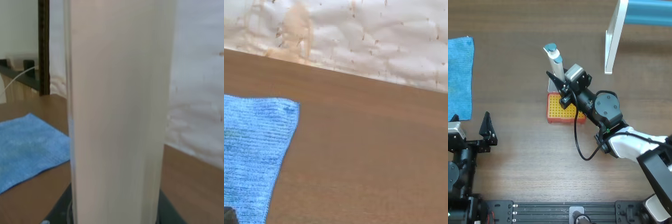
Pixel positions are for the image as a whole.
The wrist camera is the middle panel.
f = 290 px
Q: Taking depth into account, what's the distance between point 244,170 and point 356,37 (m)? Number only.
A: 0.365
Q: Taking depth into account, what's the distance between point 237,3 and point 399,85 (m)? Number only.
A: 0.362
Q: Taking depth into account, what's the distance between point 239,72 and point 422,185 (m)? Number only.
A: 0.375
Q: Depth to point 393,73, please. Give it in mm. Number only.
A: 613
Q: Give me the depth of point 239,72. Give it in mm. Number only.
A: 542
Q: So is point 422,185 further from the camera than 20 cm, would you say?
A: yes
